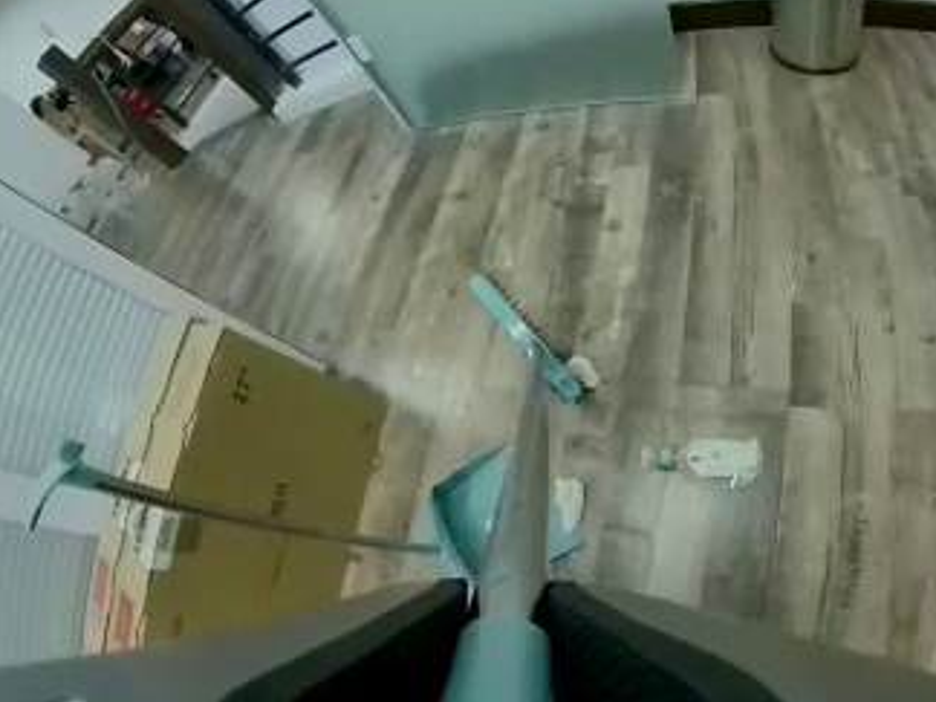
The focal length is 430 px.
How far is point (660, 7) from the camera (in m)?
0.78
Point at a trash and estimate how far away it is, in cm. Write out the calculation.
Location: (729, 460)
Endpoints: (642, 463), (761, 463)
Size in pixels = 761 - 642 = 119 px
Actual size ≈ 19.9 cm
Distance from the camera = focal length * actual size / size in pixels = 430 * 19.9 / 119 = 71.9 cm
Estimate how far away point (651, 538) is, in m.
0.69
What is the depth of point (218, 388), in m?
0.62
